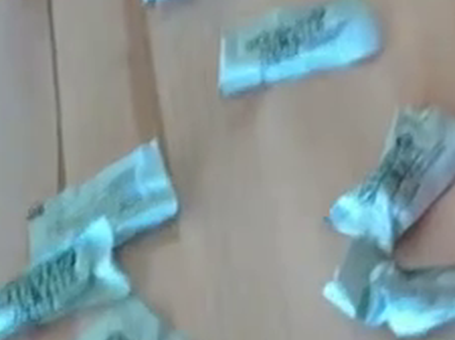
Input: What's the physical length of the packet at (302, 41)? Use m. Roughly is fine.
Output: That's around 0.06 m.
